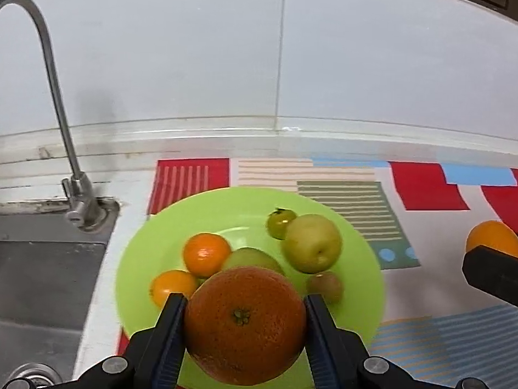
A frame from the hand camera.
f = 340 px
1. Suppose the large orange at column 247, row 315 stays put and the curved faucet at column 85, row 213 is blown away from it. Would the curved faucet drift to the right in the photo?
No.
2. Is the sign of range_to(the large orange at column 247, row 315) minus range_to(the curved faucet) negative or positive?
Negative.
3. Which way would a fan aimed from the curved faucet at the large orange at column 247, row 315 push the air, left or right as seen by the camera?
Right.
4. Using top-left origin pixel coordinates, which of the curved faucet or the large orange at column 247, row 315 has the minimum vertical coordinate?
The curved faucet.
5. Comparing closeness to the camera, which of these claims is a mistake: the curved faucet is nearer or the large orange at column 247, row 315 is nearer?
The curved faucet is nearer.
